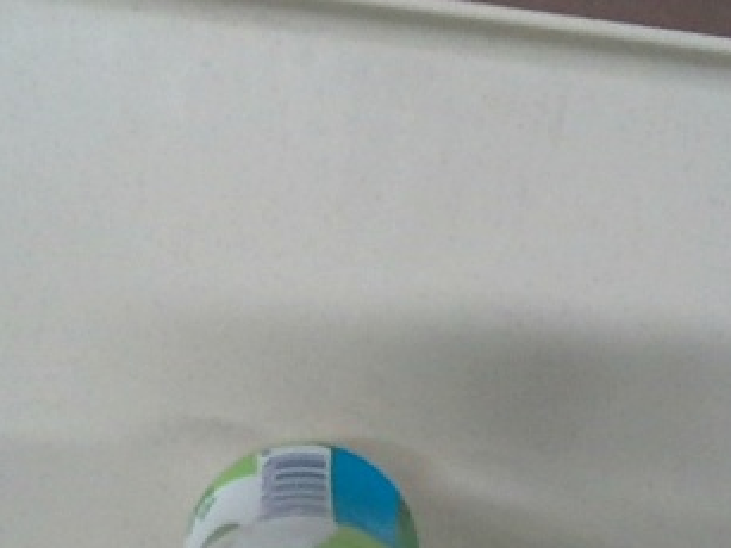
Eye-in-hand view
<question>what is distance of the spot at pixel [422, 308] to the camera
Answer in a sentence.</question>
<answer>The distance between the lens and the spot at pixel [422, 308] is 22.3 cm.</answer>
<question>How far off is the cream tray seen at [667, 248] from whoever took this picture? Answer in a sentence.</question>
<answer>The cream tray seen at [667, 248] sits 22.1 cm from the camera.</answer>
<question>What distance is the spot at pixel [434, 377] from the camera at? Answer in a sentence.</question>
<answer>The distance between the lens and the spot at pixel [434, 377] is 22.5 cm.</answer>
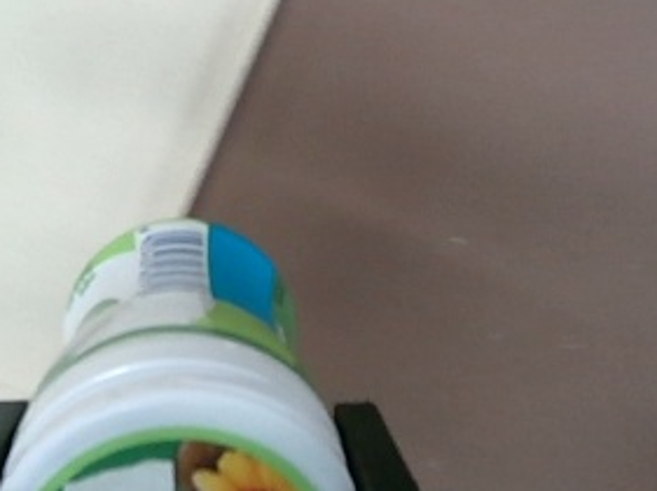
<question>what is distance of the spot at pixel [298, 258] to the camera
Answer in a sentence.</question>
<answer>The distance between the lens and the spot at pixel [298, 258] is 35.9 cm.</answer>
<question>How far off is the spot at pixel [417, 106] from whoever took this picture? Answer in a sentence.</question>
<answer>The spot at pixel [417, 106] sits 33.7 cm from the camera.</answer>
<question>What distance is the spot at pixel [370, 61] from the camera at? Answer in a sentence.</question>
<answer>The distance between the lens and the spot at pixel [370, 61] is 32.8 cm.</answer>
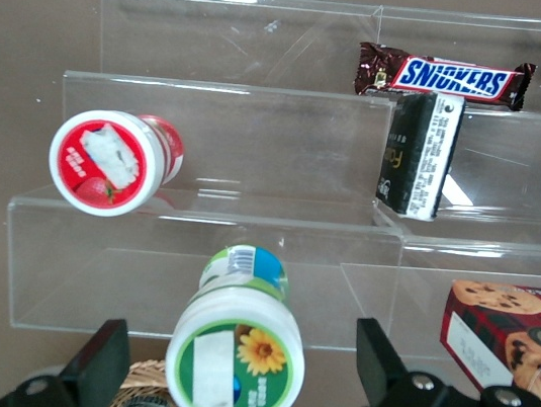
<question>what is distance of the sunflower seen at [236, 361] to the camera
Answer in a sentence.</question>
<answer>The distance between the lens and the sunflower seen at [236, 361] is 15.1 cm.</answer>
<question>How far off is the spot at pixel [456, 213] from whoever took this picture? Answer in a sentence.</question>
<answer>The spot at pixel [456, 213] sits 37.1 cm from the camera.</answer>
<question>What distance is the spot at pixel [57, 379] from the camera at? Answer in a sentence.</question>
<answer>The distance between the lens and the spot at pixel [57, 379] is 10.4 cm.</answer>
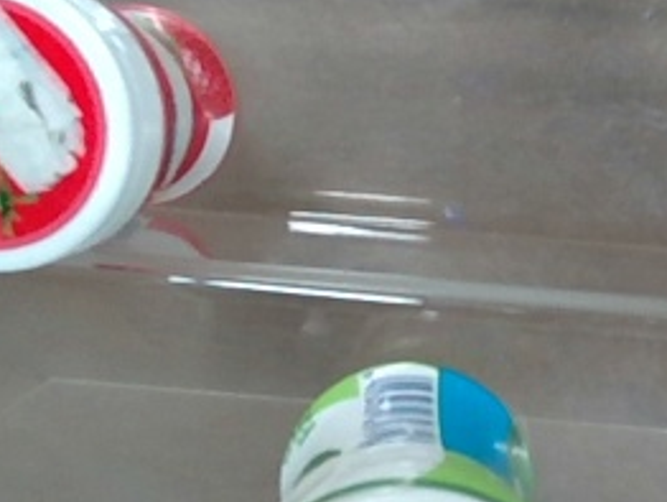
<question>what is distance of the spot at pixel [273, 442] to the camera
Answer in a sentence.</question>
<answer>The distance between the lens and the spot at pixel [273, 442] is 22.1 cm.</answer>
<question>How far off is the spot at pixel [151, 62] from whoever took this picture? Answer in a sentence.</question>
<answer>The spot at pixel [151, 62] sits 20.0 cm from the camera.</answer>
<question>What distance is the spot at pixel [434, 426] from the camera at? Answer in a sentence.</question>
<answer>The distance between the lens and the spot at pixel [434, 426] is 17.6 cm.</answer>
